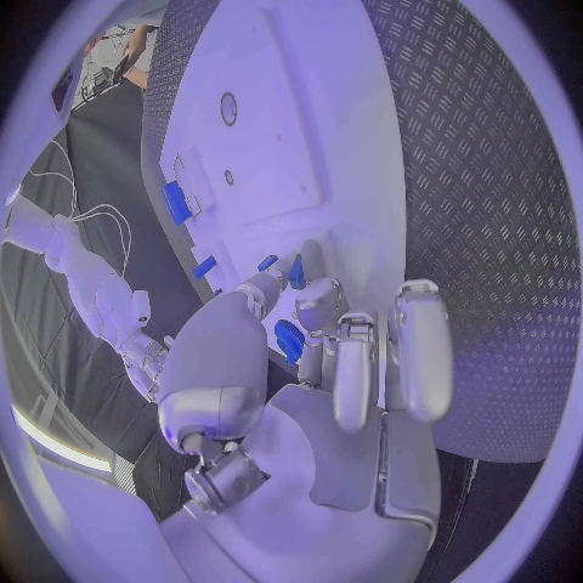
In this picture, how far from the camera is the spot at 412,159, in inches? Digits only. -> 2.5
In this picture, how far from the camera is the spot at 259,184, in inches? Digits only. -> 4.8
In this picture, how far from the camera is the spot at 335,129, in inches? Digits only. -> 2.9
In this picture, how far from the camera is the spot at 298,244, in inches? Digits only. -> 5.4
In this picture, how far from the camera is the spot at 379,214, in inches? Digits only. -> 3.4
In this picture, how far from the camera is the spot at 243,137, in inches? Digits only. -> 4.2
